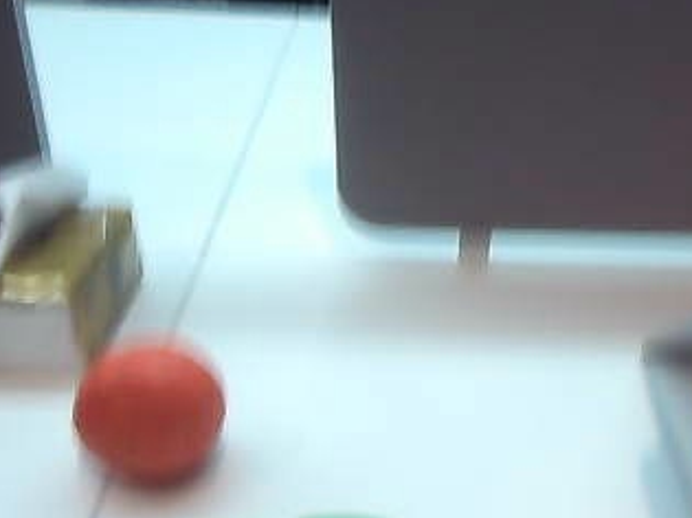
The depth of pixel (280,380) is 24.1 in.
The camera is separated from pixel (42,58) by 47.1 in.
The estimated distance from pixel (238,244) to pixel (42,58) is 20.9 in.
The image puts pixel (176,240) at a depth of 30.9 in.
From the viewpoint of this photo, pixel (469,99) is 27.2 in away.
